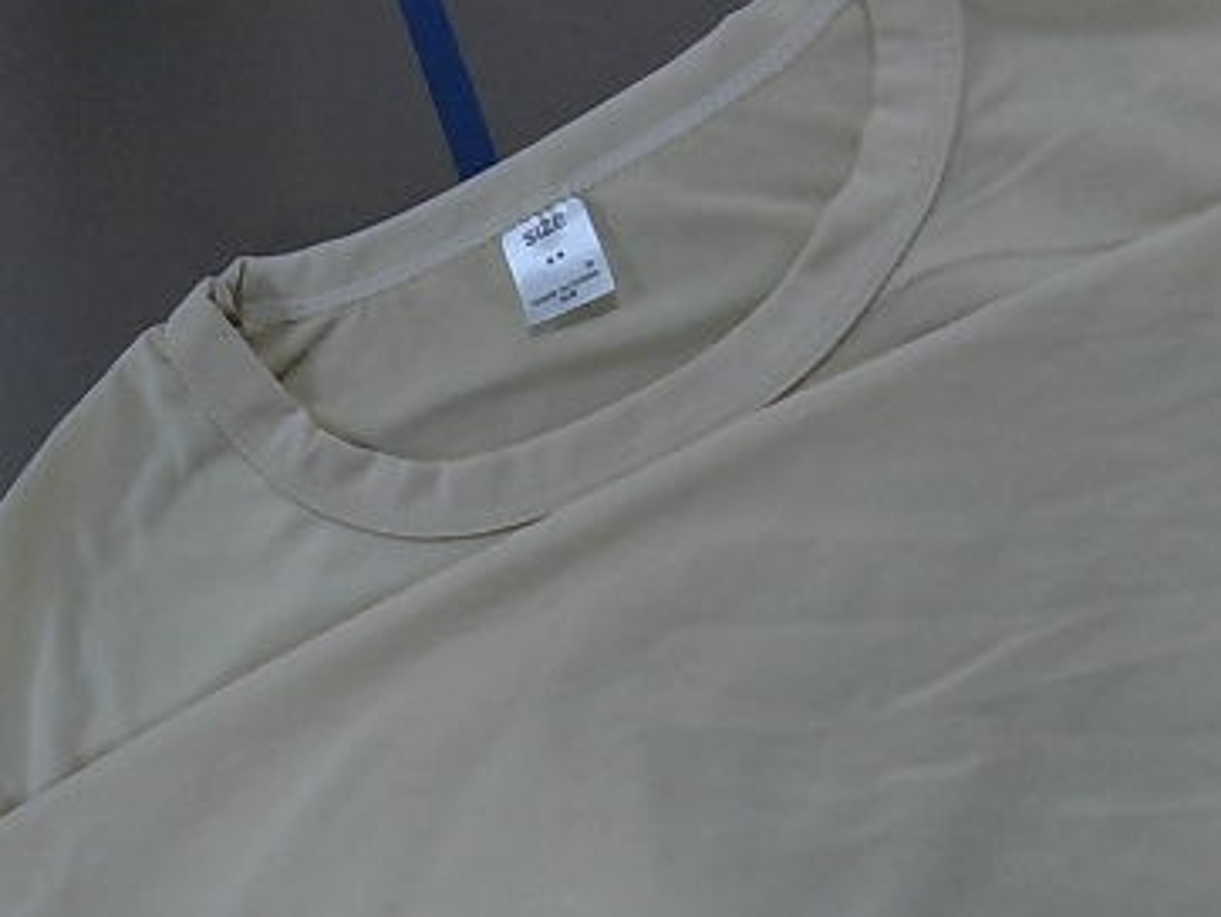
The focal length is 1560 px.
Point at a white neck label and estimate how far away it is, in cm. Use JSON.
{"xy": [564, 261], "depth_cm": 34.2}
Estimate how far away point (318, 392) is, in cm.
36.9
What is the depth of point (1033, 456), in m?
0.294
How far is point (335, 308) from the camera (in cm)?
36.8
